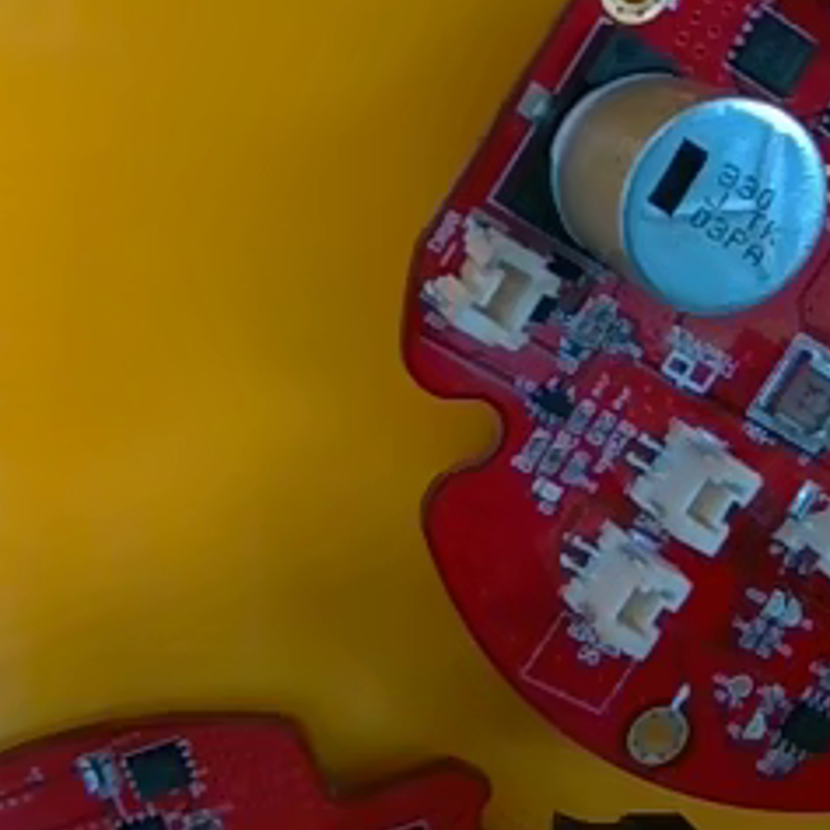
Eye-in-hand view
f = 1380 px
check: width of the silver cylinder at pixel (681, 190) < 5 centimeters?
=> Yes.
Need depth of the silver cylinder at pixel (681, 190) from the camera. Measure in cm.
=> Somewhere near 9.6 centimeters.
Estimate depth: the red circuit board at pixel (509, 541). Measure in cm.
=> It's about 11.9 centimeters away.
